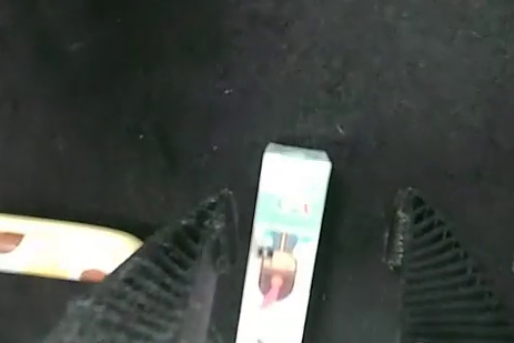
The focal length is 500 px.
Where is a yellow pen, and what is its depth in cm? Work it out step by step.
Pixel: (37, 244)
Opposite edges: (29, 274), (36, 218)
Apparent span = √((36 - 29)² + (274 - 218)²) = 56 px
Actual span ≈ 1.5 cm
Depth = focal length × actual span / apparent span = 500 × 1.5 / 56 = 13.4 cm
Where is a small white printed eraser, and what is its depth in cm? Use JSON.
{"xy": [282, 261], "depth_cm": 13.4}
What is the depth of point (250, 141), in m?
0.140
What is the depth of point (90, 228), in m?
0.143
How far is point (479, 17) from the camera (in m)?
0.132
